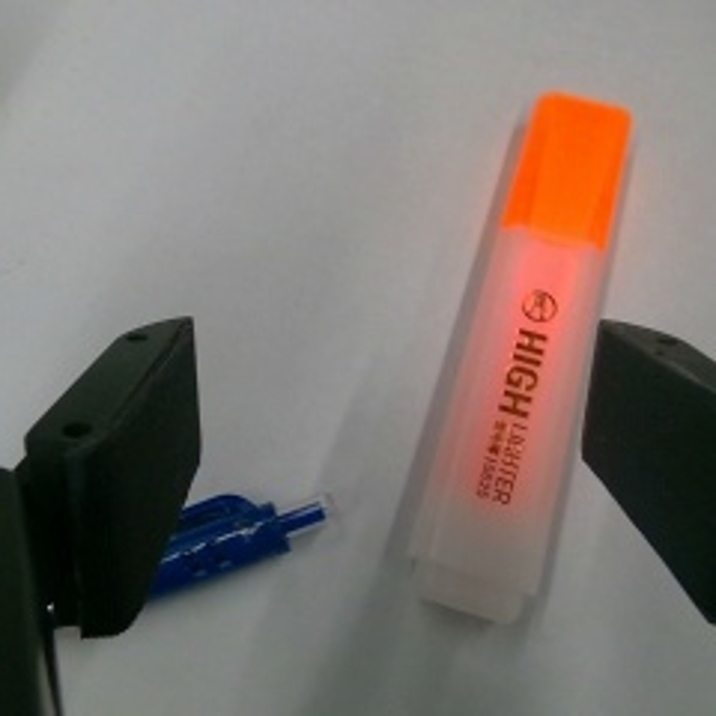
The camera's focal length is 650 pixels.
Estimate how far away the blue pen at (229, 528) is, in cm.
13.5
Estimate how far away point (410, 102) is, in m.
0.174
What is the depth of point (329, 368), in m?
0.150
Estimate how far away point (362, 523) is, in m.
0.139
